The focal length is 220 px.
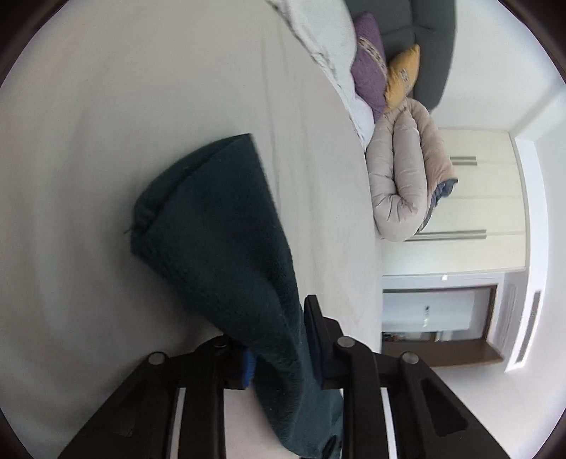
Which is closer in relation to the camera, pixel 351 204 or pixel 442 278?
pixel 351 204

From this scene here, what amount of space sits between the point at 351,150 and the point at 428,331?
3965 mm

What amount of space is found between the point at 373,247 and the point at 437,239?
5.532ft

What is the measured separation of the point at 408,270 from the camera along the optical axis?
2.02 metres

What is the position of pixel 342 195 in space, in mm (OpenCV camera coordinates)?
(95, -80, 339)

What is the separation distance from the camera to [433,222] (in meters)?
1.87

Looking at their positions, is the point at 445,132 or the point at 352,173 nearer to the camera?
the point at 352,173

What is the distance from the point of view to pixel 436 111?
144.5 cm

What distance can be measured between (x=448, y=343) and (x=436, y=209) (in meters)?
1.78

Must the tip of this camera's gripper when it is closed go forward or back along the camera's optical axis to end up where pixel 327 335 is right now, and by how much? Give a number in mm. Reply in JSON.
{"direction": "back", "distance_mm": 49}

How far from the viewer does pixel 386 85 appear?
2.350ft

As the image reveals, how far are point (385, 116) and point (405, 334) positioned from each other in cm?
373.9

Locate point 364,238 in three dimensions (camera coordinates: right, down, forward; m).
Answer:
(0.205, -0.015, 0.528)

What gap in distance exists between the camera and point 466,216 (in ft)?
5.50

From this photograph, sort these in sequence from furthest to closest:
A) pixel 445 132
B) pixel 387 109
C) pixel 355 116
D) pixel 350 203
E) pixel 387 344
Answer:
pixel 387 344, pixel 445 132, pixel 387 109, pixel 355 116, pixel 350 203

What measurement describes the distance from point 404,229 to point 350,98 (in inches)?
27.59

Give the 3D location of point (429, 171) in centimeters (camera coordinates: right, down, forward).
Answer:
(74.2, -37.1, 87.8)

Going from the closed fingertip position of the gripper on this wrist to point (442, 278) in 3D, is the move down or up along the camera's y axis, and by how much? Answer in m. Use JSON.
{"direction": "down", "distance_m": 0.377}

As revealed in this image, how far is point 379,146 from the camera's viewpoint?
902 mm

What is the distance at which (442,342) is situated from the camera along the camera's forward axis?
2109mm

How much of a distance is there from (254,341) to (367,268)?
544 millimetres

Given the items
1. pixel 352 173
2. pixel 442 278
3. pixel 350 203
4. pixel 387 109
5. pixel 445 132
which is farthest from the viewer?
pixel 442 278

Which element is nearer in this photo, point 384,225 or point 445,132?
point 384,225

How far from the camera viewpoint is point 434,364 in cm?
173.6

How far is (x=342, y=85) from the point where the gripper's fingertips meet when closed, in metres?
0.70

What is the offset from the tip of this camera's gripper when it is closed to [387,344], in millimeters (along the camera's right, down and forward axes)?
(1395, 1304, 2329)

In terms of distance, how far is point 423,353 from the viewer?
201.3cm
